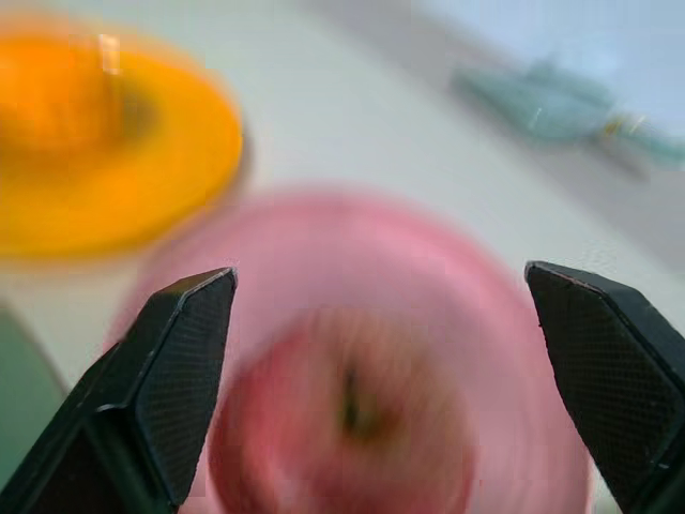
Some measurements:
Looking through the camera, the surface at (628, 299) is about 7.2 cm away.
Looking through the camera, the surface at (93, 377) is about 6.2 cm away.
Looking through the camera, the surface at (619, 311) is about 7.0 cm away.
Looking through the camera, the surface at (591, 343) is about 7.6 cm away.
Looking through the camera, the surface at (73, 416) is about 5.6 cm away.
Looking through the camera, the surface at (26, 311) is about 17.9 cm away.
